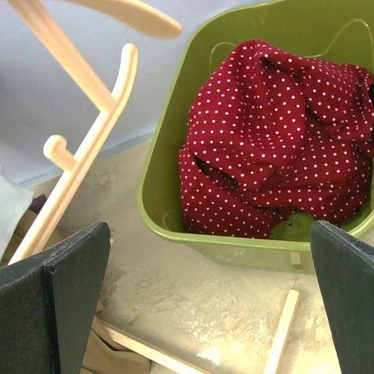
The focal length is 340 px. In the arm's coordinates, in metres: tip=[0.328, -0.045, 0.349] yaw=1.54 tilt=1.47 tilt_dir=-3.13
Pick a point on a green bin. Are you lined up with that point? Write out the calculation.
Green bin: at (161, 183)
Going straight down, the gripper lands at: (312, 343)
Offset right in the picture ≈ -0.147 m
Offset up in the picture ≈ 0.181 m
Picture right, in the arm's axes = (cos(yaw), sin(yaw)) = (cos(1.54), sin(1.54)) = (0.031, 1.000)
Picture up, in the arm's axes = (-sin(yaw), cos(yaw)) = (-1.000, 0.031)
Move = offset right × picture right + offset up × picture up = -0.147 × (0.031, 1.000) + 0.181 × (-1.000, 0.031) = (-0.186, -0.141) m
New position = tip + move = (0.328, -0.045) + (-0.186, -0.141) = (0.142, -0.186) m
Length of the move = √((-0.186)² + (-0.141)²) = 0.233 m
Lined up (within 0.02 m)? 0.233 ≥ 0.02, so no
